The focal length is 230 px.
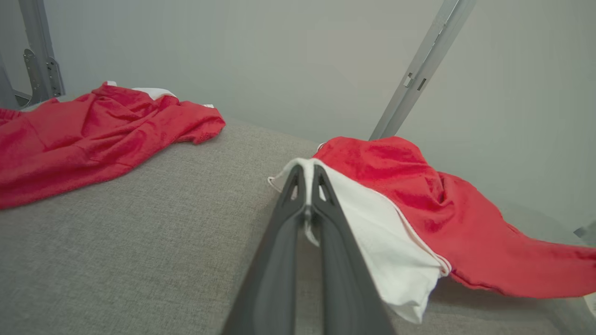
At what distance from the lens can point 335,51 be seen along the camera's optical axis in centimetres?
58.0

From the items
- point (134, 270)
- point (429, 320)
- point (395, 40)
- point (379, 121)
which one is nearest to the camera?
point (134, 270)

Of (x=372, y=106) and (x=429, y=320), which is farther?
(x=372, y=106)

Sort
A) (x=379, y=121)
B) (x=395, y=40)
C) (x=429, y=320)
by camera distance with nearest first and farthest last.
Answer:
(x=429, y=320) → (x=395, y=40) → (x=379, y=121)

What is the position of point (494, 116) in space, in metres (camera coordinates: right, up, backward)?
(0.581, 0.127, -0.650)

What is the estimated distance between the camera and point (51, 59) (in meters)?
0.594

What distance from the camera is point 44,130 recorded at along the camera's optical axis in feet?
0.628

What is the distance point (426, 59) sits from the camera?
585 millimetres

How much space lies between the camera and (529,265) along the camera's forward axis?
23.2 centimetres

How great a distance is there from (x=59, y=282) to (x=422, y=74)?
749mm

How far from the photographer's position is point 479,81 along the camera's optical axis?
603 millimetres

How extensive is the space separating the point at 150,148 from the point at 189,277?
0.147 meters

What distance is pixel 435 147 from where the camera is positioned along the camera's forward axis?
71.9cm

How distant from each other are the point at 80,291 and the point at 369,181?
0.273 metres

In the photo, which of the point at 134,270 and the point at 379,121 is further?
the point at 379,121

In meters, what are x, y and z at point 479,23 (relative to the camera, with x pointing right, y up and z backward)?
(0.445, 0.333, -0.531)

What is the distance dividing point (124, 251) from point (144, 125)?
0.142m

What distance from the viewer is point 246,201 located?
0.239 metres

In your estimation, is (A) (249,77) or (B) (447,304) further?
(A) (249,77)

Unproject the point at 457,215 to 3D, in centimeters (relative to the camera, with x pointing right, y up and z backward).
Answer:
(18.6, -6.4, -25.7)

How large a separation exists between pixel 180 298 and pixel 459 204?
303 millimetres

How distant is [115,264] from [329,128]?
61.2 cm

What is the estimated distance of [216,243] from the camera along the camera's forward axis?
0.193m
